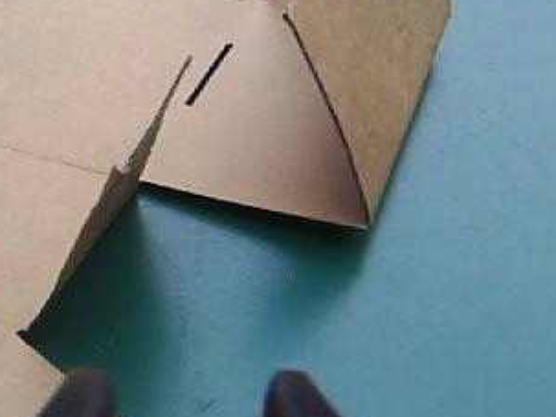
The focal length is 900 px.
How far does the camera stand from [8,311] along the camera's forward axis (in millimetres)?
337

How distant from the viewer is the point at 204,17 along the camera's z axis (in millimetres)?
510

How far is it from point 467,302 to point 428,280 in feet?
0.06

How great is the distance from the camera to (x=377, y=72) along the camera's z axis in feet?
1.29

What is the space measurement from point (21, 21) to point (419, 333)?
0.28 metres

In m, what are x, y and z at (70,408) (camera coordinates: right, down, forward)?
(-0.024, 0.023, 0.103)

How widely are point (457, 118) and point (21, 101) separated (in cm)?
21.6

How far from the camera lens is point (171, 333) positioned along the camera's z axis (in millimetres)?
338

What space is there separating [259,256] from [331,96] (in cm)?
7.5

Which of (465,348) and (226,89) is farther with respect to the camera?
(226,89)

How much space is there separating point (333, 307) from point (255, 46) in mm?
188

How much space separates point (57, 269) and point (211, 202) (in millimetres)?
76

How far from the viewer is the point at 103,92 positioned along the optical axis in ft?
1.47

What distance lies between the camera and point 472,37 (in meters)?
0.52

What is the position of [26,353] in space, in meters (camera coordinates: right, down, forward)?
(-0.091, 0.053, 0.324)

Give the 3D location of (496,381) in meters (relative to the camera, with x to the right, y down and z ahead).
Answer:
(0.078, 0.062, 0.341)

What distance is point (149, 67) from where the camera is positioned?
46.9 cm

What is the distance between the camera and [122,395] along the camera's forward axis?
1.034 feet

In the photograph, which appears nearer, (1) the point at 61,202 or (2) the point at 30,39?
(1) the point at 61,202

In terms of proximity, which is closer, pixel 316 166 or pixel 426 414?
pixel 426 414

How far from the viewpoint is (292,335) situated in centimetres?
34.5
